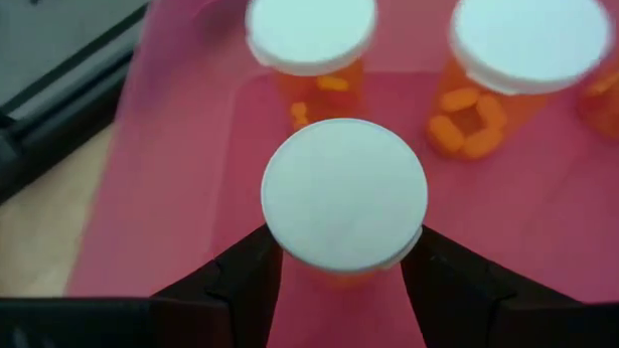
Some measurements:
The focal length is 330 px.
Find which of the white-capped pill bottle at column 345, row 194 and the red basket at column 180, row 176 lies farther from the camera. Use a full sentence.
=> Of the white-capped pill bottle at column 345, row 194 and the red basket at column 180, row 176, the camera is farther from the red basket.
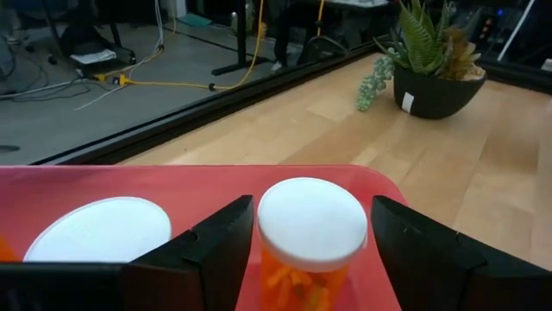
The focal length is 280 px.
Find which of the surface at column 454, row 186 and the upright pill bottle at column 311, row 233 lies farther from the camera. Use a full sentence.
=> Of the surface at column 454, row 186 and the upright pill bottle at column 311, row 233, the camera is farther from the surface at column 454, row 186.
